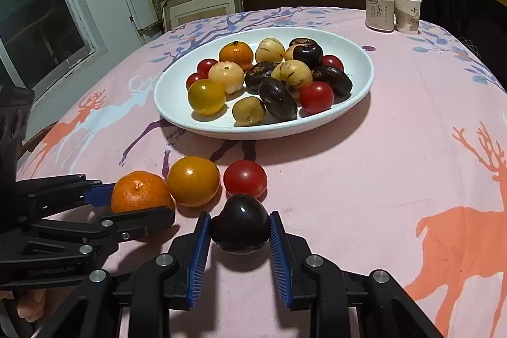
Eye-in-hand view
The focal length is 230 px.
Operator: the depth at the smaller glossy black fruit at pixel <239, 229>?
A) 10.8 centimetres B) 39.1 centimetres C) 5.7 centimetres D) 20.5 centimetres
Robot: A)
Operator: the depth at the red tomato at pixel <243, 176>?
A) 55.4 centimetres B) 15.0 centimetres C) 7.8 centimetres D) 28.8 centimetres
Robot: B)
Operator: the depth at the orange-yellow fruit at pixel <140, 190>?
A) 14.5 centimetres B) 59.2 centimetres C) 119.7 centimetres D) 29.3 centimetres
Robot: A)
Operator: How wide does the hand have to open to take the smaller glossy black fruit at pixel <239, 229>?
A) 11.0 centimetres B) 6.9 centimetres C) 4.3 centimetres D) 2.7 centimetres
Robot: D)
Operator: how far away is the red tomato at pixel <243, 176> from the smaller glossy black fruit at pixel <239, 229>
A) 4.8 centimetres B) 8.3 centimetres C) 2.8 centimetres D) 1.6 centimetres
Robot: A)
